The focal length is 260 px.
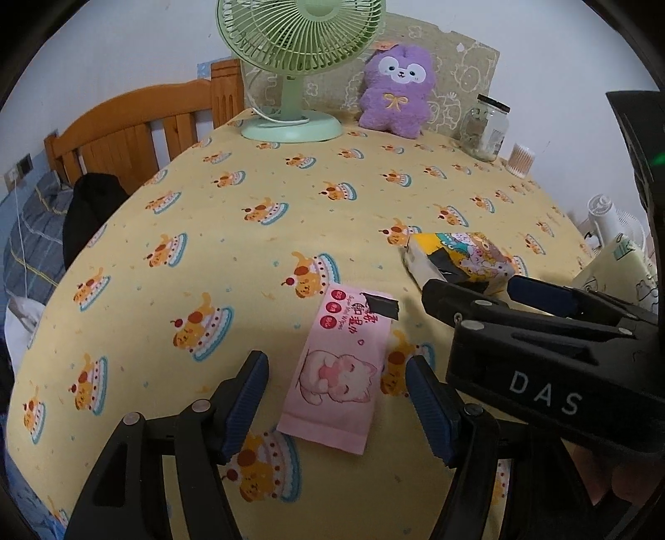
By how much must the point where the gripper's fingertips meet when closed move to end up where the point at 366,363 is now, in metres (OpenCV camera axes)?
(0.015, 0.000, -0.011)

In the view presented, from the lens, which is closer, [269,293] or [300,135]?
[269,293]

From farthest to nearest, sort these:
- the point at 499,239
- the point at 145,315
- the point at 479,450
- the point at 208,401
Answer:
1. the point at 499,239
2. the point at 145,315
3. the point at 208,401
4. the point at 479,450

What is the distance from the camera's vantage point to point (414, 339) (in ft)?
0.47

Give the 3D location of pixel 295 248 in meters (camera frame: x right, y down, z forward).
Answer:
(-0.028, -0.030, 0.178)

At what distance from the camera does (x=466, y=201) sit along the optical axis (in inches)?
10.50

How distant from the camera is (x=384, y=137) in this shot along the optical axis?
39.0 centimetres

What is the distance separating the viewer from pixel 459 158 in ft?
1.26

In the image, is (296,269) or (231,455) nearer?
(231,455)

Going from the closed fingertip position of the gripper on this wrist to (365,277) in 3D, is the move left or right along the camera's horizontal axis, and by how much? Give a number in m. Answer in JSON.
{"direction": "right", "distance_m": 0.020}

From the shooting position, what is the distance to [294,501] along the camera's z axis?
0.08 meters

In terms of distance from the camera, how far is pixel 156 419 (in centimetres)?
6.5

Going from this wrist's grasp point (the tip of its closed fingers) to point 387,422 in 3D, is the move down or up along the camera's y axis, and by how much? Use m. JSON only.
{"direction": "down", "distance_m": 0.029}

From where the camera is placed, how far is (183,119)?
453 millimetres

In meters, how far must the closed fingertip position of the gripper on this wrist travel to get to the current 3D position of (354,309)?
0.03

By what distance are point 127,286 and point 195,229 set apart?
73mm

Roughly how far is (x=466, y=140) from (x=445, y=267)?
0.44 meters

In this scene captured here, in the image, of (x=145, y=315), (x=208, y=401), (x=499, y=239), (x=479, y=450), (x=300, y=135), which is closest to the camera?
(x=479, y=450)

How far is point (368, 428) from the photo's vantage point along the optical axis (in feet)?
0.33

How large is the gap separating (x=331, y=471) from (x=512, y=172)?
0.61 metres

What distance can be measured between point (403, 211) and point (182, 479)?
0.24m

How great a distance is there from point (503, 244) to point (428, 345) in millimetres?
166

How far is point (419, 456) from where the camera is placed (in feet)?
0.33

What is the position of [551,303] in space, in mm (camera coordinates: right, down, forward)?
(137, 8, 120)

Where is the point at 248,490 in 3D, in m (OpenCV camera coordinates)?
(-0.038, 0.088, 0.082)

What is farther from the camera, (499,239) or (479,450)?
(499,239)

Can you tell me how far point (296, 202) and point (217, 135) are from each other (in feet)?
0.89
